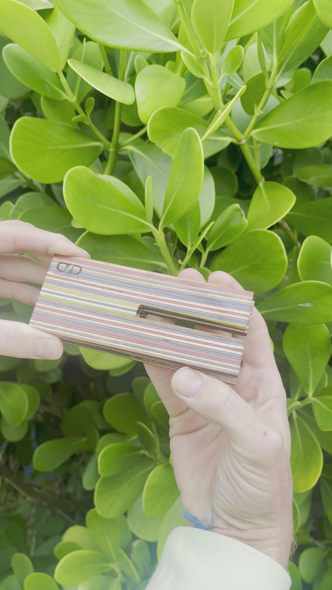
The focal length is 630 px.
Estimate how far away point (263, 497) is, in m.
0.38
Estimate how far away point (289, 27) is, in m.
0.37
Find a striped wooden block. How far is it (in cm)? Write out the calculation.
Position in the image: (140, 313)
Edges: (41, 293), (243, 338)
Size in the image = sqrt((243 - 41)**2 + (338 - 293)**2) = 207 px
Actual size ~ 12.4 cm
Distance = focal length * actual size / size in the image = 630 * 12.4 / 207 = 37.7 cm
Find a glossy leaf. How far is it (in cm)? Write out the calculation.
Position in the image: (184, 178)
Edges: (173, 223), (195, 131)
Size in the image = sqrt((195 - 173)**2 + (223 - 131)**2) = 95 px
Actual size ~ 5.2 cm
Distance = focal length * actual size / size in the image = 630 * 5.2 / 95 = 34.5 cm
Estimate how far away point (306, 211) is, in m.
0.42
